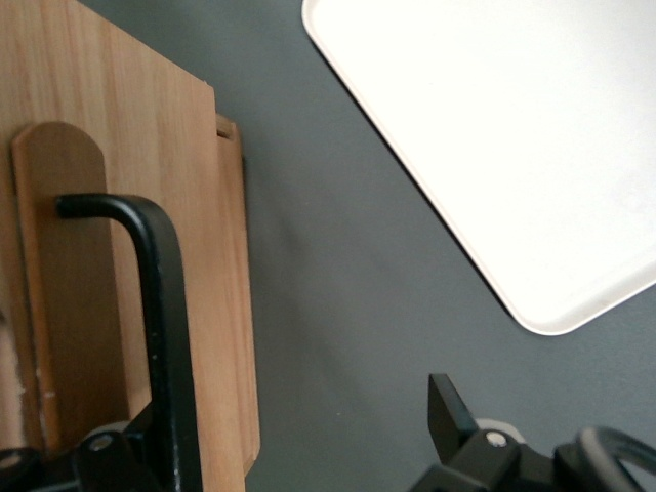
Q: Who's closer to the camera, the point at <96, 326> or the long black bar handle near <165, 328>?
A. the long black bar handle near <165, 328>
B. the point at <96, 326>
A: A
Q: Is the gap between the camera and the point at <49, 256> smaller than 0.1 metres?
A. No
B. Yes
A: A
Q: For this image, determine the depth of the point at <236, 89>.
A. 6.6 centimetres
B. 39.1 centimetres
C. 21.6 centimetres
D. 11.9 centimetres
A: B
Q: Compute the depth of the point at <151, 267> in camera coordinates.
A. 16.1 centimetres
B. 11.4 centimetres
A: B
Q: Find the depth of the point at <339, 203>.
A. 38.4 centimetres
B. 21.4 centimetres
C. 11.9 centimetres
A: A
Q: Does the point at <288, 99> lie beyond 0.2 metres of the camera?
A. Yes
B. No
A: A
